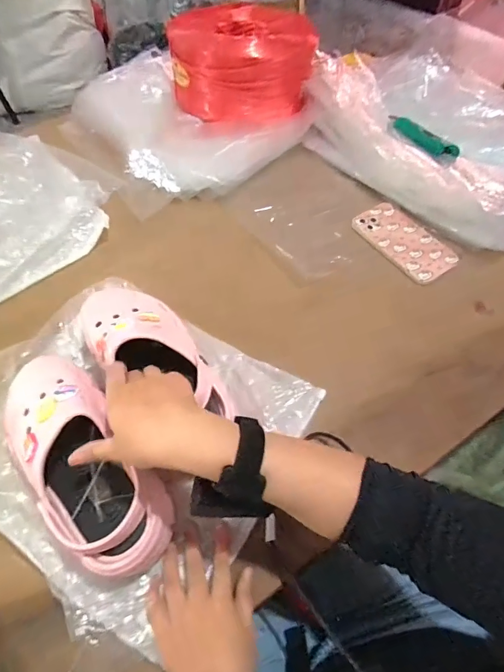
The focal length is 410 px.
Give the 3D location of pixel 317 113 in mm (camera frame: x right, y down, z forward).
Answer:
(116, -392, 724)

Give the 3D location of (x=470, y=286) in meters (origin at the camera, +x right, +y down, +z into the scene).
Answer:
(0.305, -0.070, 0.574)

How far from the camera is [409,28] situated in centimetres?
205.4

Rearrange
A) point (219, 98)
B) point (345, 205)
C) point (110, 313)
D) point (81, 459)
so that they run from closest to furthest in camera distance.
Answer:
1. point (81, 459)
2. point (110, 313)
3. point (345, 205)
4. point (219, 98)

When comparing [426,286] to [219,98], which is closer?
[426,286]

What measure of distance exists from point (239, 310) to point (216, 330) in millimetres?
57

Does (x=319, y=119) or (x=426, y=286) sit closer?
(x=426, y=286)

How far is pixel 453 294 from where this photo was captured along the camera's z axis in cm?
57.7

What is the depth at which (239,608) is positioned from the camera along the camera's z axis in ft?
1.283

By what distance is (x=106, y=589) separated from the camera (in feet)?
1.376

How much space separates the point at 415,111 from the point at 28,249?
28.07 inches

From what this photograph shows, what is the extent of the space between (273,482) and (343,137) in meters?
0.599

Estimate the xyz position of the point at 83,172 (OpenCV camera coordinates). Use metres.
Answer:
(-0.295, -0.287, 0.720)

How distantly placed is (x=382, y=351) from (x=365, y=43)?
7.402 ft

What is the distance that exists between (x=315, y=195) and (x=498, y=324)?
0.344 meters

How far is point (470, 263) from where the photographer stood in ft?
1.942

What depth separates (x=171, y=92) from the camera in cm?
81.1

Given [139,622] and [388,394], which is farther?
[388,394]

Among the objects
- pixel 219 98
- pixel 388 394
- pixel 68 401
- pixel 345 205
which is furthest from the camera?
pixel 219 98

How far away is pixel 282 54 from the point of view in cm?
73.2

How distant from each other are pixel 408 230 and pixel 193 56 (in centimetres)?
50.1

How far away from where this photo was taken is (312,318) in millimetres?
653

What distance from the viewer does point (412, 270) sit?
0.592m
